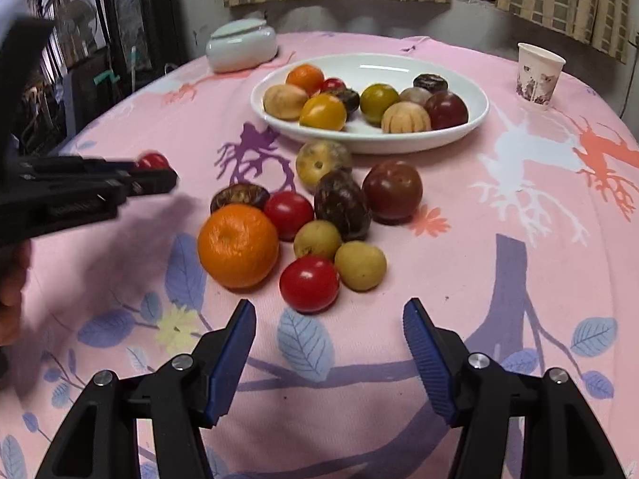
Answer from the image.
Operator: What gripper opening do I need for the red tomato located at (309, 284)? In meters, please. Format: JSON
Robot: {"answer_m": 0.031}
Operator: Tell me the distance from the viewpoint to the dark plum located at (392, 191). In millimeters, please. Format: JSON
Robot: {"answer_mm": 173}
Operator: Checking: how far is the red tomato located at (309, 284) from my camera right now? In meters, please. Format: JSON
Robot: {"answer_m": 0.140}
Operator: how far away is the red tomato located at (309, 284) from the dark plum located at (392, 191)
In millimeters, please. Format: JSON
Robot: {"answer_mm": 76}
